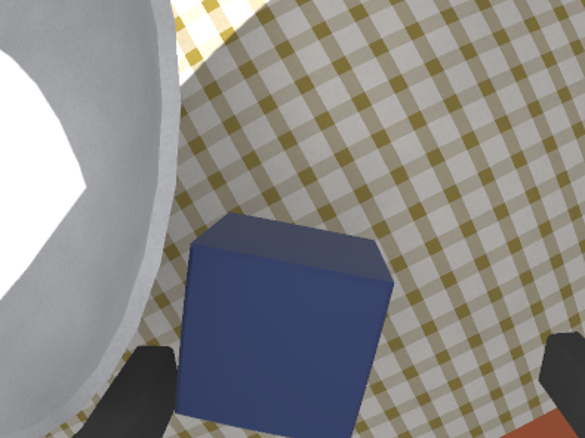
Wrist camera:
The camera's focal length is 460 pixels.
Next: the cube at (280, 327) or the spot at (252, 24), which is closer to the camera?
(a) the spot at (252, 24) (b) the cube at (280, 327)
b
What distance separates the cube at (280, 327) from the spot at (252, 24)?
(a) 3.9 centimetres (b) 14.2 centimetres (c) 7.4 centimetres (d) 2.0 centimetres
c
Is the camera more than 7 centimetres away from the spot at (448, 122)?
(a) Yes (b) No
a
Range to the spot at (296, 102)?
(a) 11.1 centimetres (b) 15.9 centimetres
a
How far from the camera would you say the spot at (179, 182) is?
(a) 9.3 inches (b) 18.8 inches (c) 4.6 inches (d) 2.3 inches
c
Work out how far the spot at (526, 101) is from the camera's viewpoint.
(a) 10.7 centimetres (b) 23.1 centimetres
a
